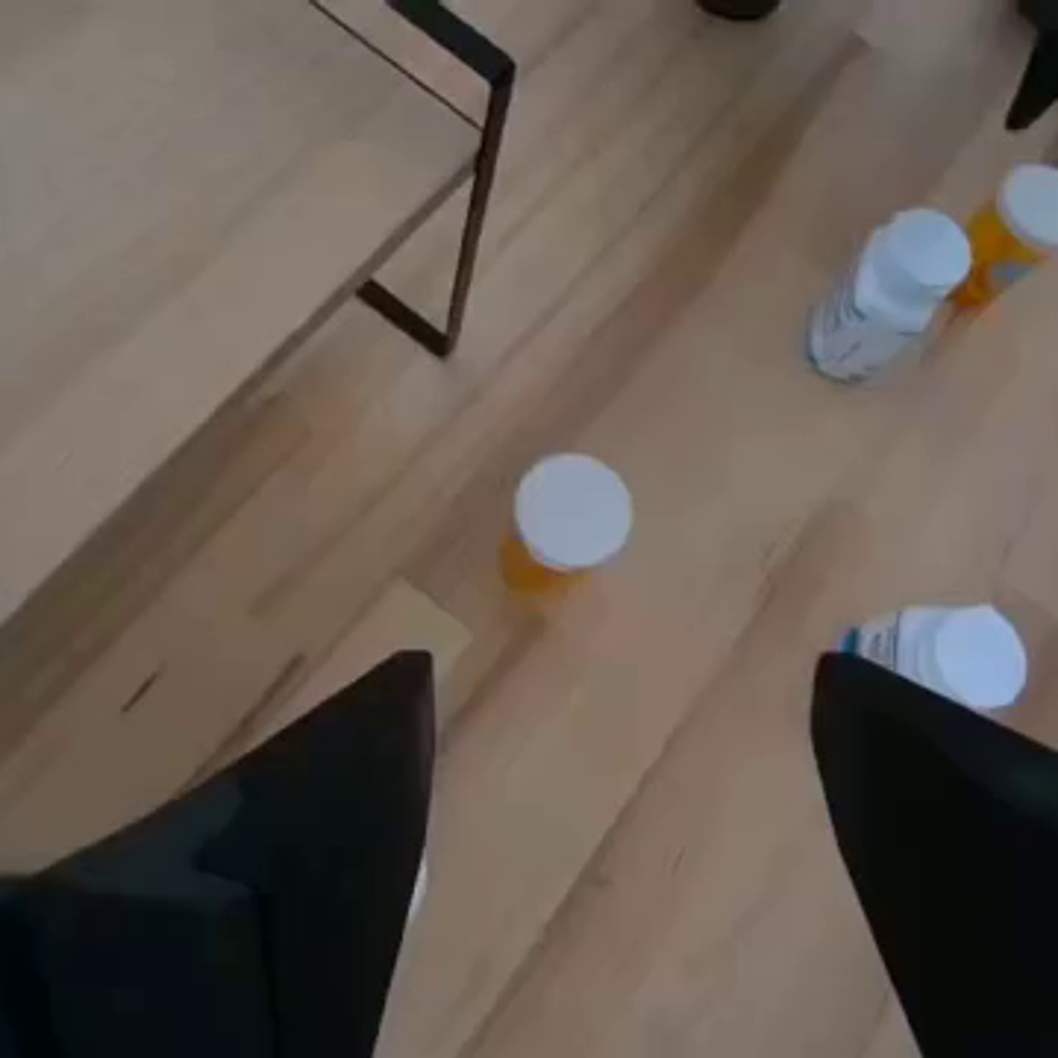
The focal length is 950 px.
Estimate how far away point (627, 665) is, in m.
0.42
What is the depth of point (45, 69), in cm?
28.0
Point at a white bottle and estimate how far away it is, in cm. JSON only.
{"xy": [868, 324], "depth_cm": 43.1}
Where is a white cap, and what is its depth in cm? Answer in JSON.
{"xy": [574, 495], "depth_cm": 36.2}
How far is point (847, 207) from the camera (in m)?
0.51
